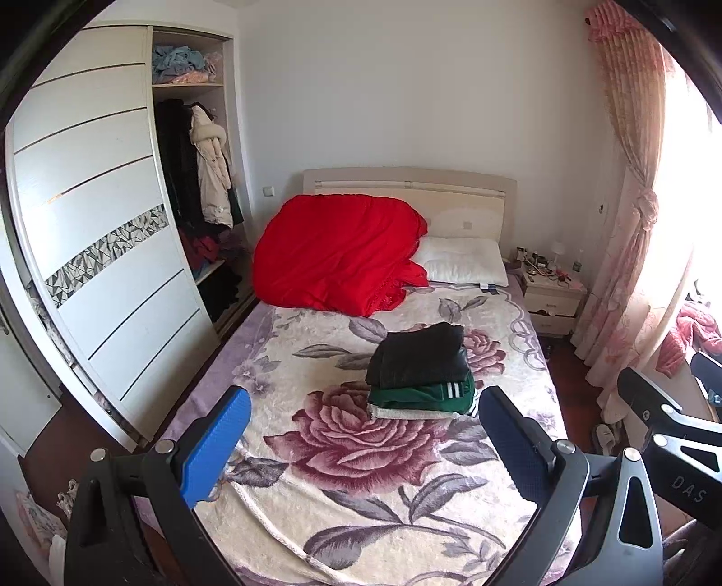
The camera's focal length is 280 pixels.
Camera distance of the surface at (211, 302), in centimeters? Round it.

~220 cm

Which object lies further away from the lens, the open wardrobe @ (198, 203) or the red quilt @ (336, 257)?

the open wardrobe

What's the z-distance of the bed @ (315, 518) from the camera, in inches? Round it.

~21 in

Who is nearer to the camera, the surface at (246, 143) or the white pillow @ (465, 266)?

the white pillow @ (465, 266)

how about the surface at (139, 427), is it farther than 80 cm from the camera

yes

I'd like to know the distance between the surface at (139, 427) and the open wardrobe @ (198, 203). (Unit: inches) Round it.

~77 in

